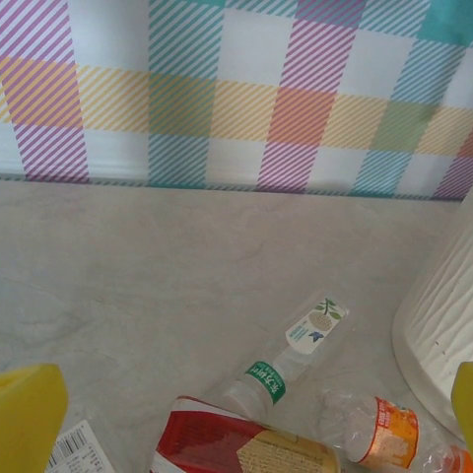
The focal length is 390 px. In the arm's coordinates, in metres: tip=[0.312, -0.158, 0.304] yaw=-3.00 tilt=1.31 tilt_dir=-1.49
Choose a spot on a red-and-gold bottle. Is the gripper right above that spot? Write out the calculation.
Red-and-gold bottle: at (232, 443)
Going straight down, the gripper lands: below the image
Gap right in the image: about 0.027 m
Gap up in the image: about 0.069 m
Image right, in the arm's axes = (cos(yaw), sin(yaw)) = (cos(-3.00), sin(-3.00)) = (-0.990, -0.141)
Image up, in the arm's axes = (-sin(yaw), cos(yaw)) = (0.141, -0.990)
Move = gap right * image right + gap up * image up = 0.027 * (-0.990, -0.141) + 0.069 * (0.141, -0.990) = (-0.017, -0.072) m
Goal = tip + move = (0.312, -0.158) + (-0.017, -0.072) = (0.295, -0.230) m
Distance to move = sqrt((-0.017)^2 + (-0.072)^2) = 0.074 m
Lined up (within 0.02 m)? 0.074 >= 0.02, so no
